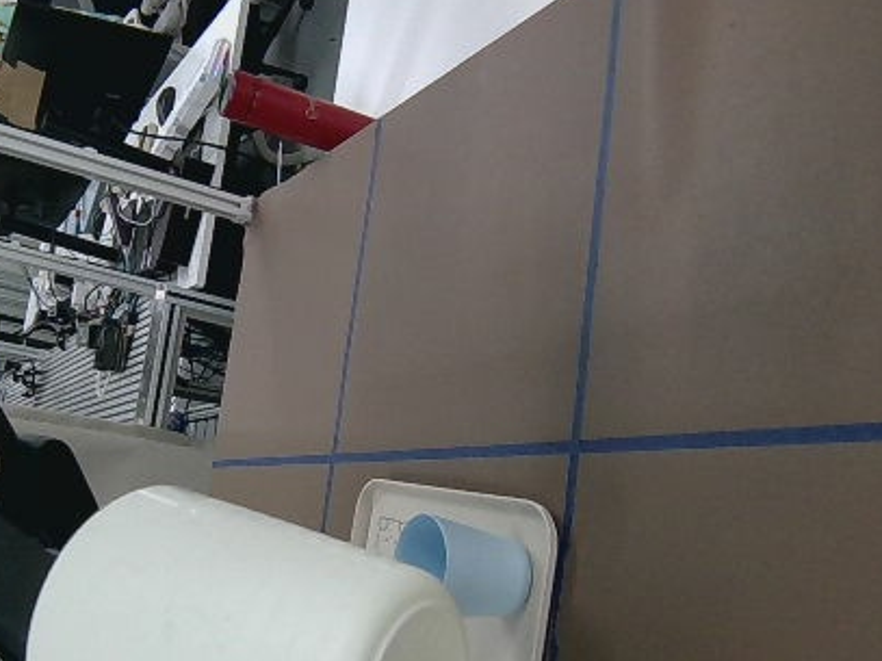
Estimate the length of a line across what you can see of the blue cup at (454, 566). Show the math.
Physical size ≈ 10.2 cm
Edges: (398, 547), (529, 591)
Size in the image = √((529 − 398)² + (591 − 547)²) = 138 px
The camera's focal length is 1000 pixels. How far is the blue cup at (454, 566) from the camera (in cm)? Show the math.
Depth = focal length × physical size / size in the image = 1000 × 10.2 / 138 = 73.9 cm
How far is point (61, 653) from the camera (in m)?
0.264
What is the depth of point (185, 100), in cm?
239.6
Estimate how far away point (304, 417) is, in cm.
118.4
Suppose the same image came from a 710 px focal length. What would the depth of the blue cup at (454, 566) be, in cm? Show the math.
Depth = focal length × physical size / size in the image = 710 × 10.2 / 138 = 52.5 cm
